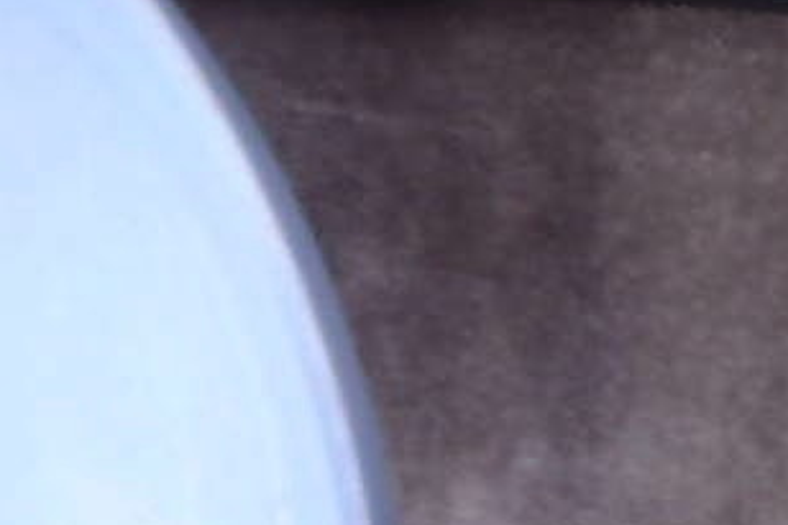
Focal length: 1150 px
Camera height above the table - 178 mm.
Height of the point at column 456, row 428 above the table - 0 mm.
